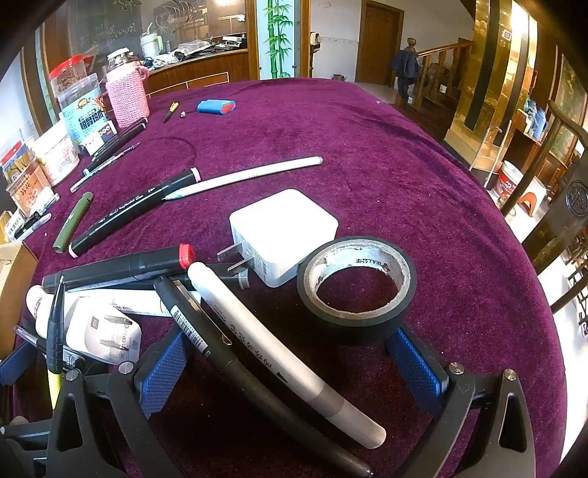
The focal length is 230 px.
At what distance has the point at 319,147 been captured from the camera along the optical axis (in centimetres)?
22.3

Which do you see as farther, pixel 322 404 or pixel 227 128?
pixel 227 128

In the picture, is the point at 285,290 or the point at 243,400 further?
the point at 285,290

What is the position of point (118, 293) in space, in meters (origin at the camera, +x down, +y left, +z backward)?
(0.024, 0.103, -0.106)

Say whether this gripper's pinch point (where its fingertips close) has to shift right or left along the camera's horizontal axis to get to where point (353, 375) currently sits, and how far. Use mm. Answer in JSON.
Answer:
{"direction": "right", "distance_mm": 30}

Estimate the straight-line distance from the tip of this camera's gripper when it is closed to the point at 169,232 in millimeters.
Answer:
108

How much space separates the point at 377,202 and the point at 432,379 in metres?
0.143

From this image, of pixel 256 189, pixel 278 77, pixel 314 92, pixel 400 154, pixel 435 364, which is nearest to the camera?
pixel 435 364

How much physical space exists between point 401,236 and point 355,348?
8.9cm

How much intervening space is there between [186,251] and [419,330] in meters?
0.134

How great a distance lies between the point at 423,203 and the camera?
0.172 metres

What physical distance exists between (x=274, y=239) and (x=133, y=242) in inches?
4.70

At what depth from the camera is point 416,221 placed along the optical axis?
15.9 cm

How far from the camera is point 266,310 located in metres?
0.119

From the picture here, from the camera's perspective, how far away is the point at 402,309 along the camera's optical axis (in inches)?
3.40

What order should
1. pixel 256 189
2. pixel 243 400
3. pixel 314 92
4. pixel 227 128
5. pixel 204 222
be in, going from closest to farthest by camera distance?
1. pixel 243 400
2. pixel 204 222
3. pixel 256 189
4. pixel 227 128
5. pixel 314 92

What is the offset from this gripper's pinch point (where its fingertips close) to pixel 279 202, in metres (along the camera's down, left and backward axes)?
(-0.067, 0.008, -0.004)

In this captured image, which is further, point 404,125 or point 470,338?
point 404,125

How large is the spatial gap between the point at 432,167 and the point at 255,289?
0.235 meters

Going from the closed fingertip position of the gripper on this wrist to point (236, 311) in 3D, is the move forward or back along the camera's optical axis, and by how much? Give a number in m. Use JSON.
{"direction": "back", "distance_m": 0.032}

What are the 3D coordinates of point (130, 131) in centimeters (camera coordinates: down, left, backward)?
(-21.7, 28.3, -28.1)

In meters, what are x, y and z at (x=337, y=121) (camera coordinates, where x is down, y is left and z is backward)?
(-0.186, -0.066, -0.274)

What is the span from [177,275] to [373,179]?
177mm

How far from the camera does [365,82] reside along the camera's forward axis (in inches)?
136.00

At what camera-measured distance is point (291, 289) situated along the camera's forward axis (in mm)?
126

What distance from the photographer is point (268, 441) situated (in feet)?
0.255

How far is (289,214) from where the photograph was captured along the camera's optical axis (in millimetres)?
127
